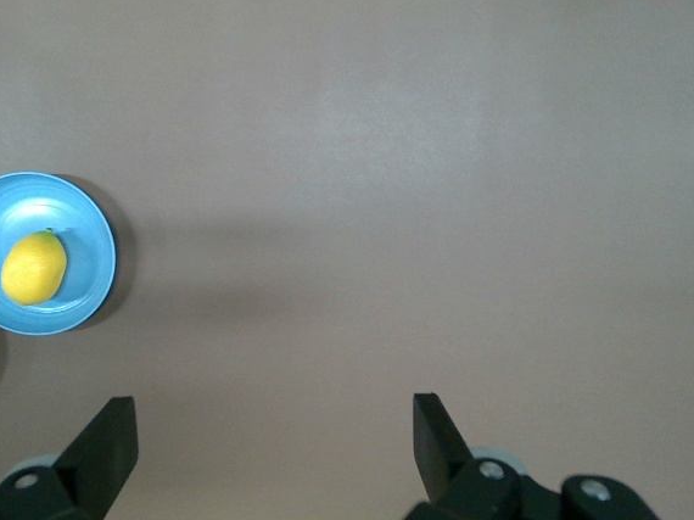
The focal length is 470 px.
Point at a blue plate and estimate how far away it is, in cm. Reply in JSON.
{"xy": [89, 240], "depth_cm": 56.7}
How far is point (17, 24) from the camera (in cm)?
54.8
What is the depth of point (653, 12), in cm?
55.0
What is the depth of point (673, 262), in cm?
58.3
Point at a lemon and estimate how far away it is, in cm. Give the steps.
Location: (34, 267)
Edge pixels: (18, 302), (52, 233)
Size in pixels = sqrt((52 - 18)^2 + (302 - 233)^2) = 77 px
Real size ≈ 8.4 cm
Distance = focal length * real size / size in pixels = 470 * 8.4 / 77 = 51.3 cm
